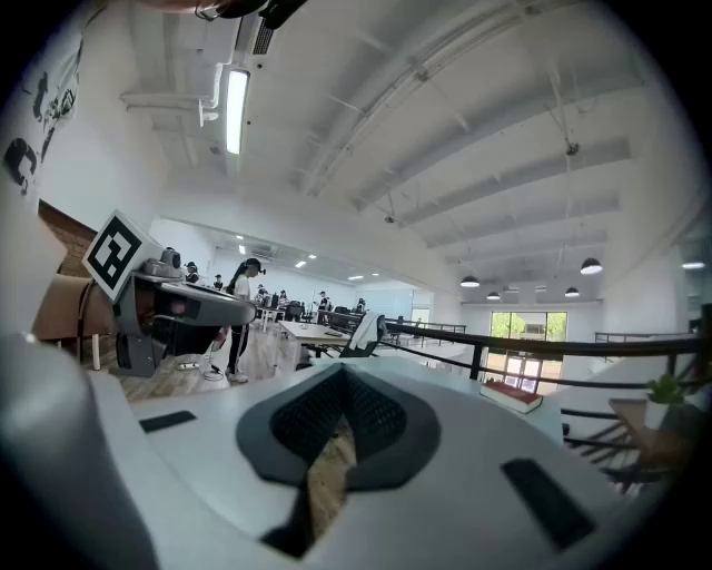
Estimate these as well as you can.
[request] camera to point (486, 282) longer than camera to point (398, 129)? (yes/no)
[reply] yes
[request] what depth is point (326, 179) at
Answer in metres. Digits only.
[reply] 3.03
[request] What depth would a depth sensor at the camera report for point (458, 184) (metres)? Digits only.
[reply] 3.02
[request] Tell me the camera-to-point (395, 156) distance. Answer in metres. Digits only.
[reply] 2.60
